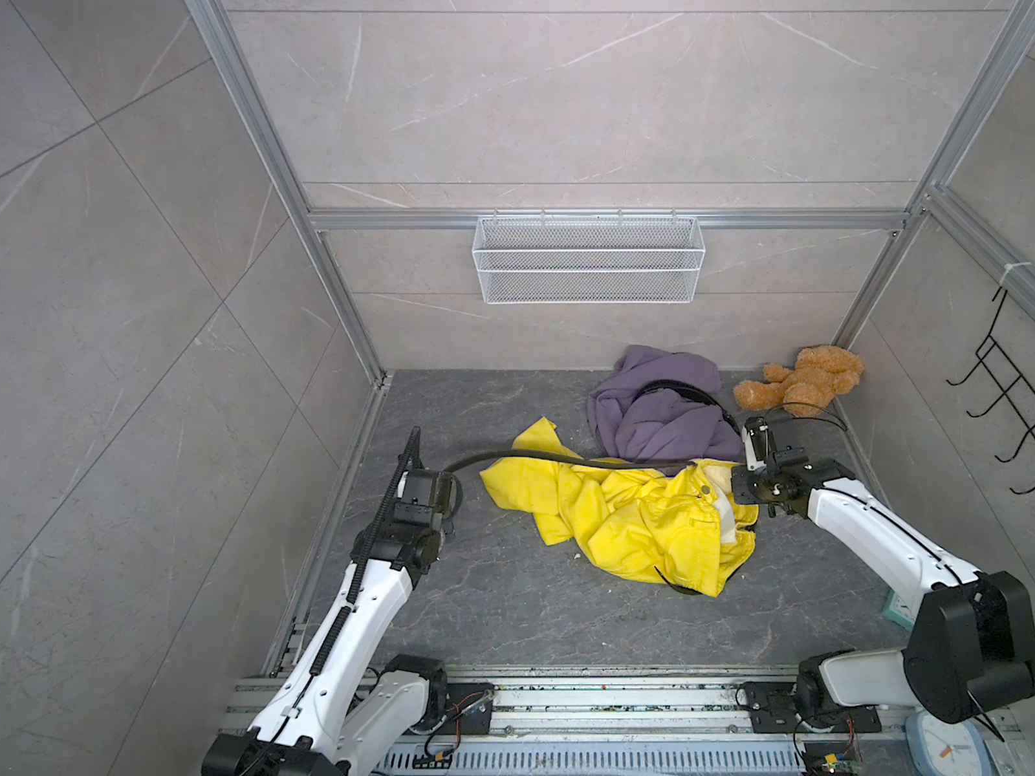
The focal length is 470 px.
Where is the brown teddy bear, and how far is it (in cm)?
(819, 375), 110.9 cm
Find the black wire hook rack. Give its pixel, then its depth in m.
(996, 367), 0.786 m
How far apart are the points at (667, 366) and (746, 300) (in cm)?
24.9
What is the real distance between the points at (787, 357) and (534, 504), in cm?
77.0
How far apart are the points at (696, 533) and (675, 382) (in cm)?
44.1
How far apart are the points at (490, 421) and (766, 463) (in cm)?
65.4
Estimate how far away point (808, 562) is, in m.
0.92
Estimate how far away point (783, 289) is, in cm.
107.8
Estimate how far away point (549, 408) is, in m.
1.16
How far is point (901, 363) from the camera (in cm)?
101.1
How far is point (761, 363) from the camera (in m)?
1.24
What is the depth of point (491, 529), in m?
0.96
